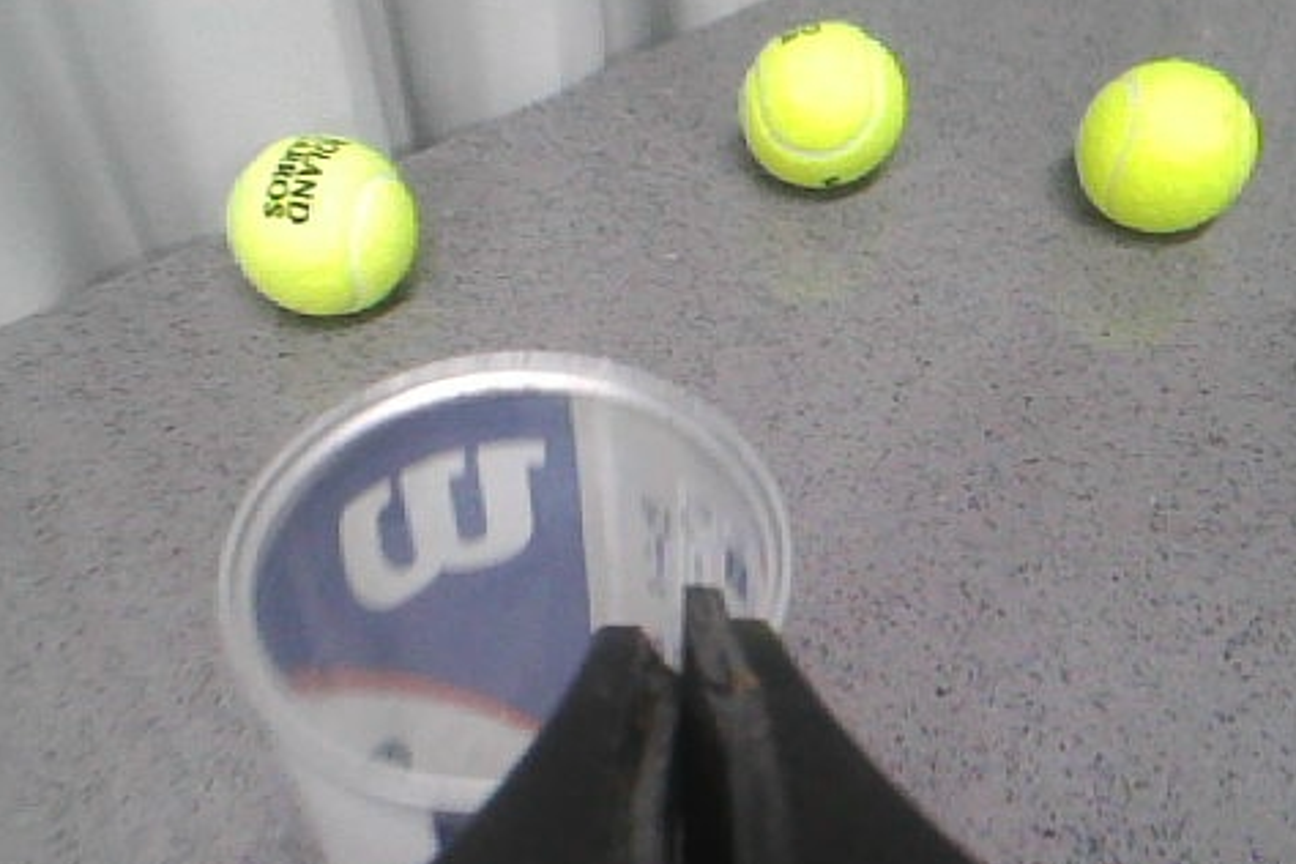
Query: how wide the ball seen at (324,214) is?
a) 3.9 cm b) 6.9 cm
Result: b) 6.9 cm
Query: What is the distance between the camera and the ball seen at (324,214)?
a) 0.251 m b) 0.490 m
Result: b) 0.490 m
